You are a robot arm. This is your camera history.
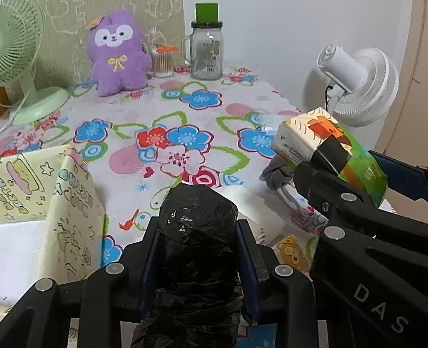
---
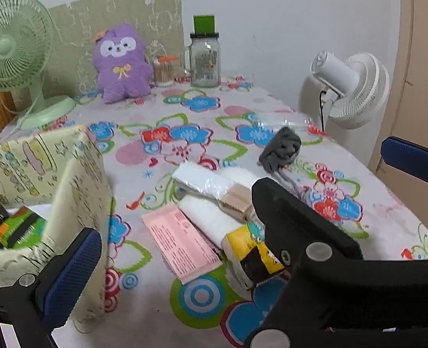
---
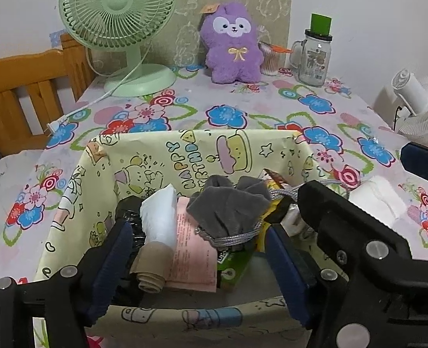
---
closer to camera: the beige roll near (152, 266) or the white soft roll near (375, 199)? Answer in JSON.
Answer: {"result": "beige roll"}
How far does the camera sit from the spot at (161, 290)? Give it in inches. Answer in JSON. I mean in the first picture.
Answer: {"result_in": 3.7}
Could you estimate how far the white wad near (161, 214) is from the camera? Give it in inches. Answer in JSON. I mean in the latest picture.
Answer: {"result_in": 7.4}
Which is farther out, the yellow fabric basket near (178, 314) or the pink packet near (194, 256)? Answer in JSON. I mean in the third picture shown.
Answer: {"result": "pink packet"}
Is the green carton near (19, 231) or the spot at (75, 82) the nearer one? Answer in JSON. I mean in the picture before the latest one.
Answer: {"result": "green carton near (19, 231)"}
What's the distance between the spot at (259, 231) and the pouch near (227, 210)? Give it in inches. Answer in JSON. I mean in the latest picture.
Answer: {"result_in": 1.3}
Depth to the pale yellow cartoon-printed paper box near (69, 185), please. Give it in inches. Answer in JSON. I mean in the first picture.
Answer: {"result_in": 6.2}
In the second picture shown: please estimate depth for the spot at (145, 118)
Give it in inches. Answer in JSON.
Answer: {"result_in": 17.3}
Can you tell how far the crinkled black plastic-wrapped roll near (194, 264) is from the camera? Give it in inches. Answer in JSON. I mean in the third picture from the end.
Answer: {"result_in": 3.8}
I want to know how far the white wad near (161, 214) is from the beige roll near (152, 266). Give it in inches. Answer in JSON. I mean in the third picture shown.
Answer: {"result_in": 1.9}
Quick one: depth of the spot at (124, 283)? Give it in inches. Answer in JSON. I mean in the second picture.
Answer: {"result_in": 7.1}
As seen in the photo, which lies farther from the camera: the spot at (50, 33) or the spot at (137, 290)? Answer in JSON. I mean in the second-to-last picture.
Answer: {"result": "spot at (50, 33)"}
